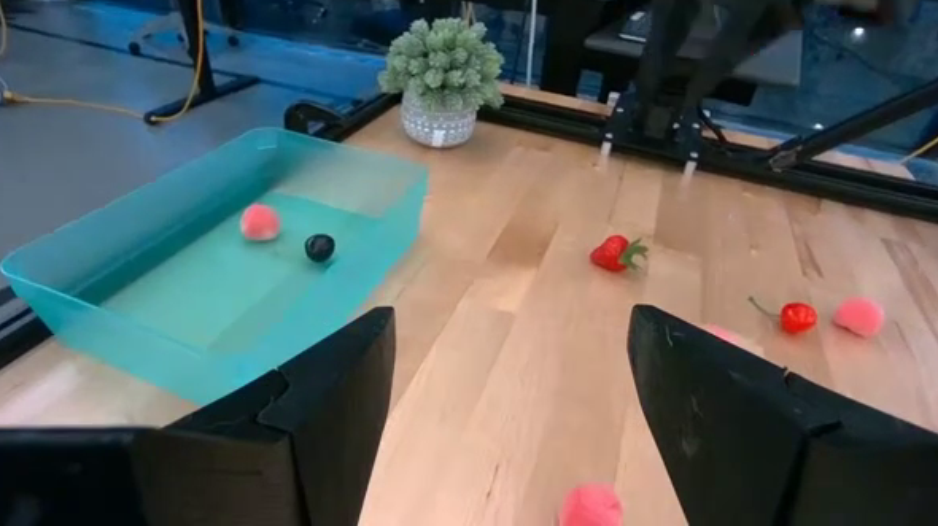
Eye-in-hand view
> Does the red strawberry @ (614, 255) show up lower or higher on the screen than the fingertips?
Higher
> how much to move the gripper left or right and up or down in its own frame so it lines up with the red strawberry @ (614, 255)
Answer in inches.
Right by 4.8 in; down by 4.3 in
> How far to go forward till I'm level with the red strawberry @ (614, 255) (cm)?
About 33.5 cm
